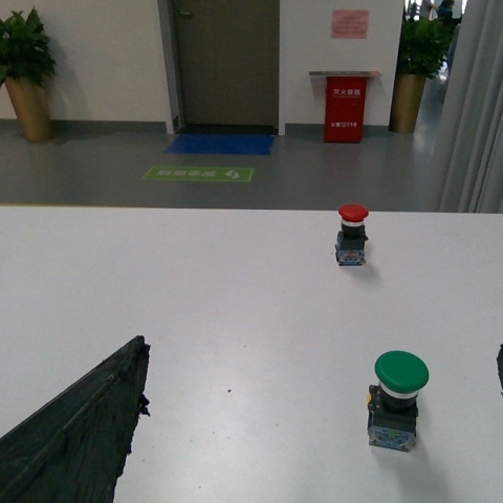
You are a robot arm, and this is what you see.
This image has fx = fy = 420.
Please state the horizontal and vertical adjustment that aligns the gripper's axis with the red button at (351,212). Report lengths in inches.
Right 3.1 inches, down 5.7 inches.
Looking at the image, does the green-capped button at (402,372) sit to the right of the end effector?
Yes.
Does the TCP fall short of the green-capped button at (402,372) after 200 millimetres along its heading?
No.
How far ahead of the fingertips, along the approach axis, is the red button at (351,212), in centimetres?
40.8 centimetres.
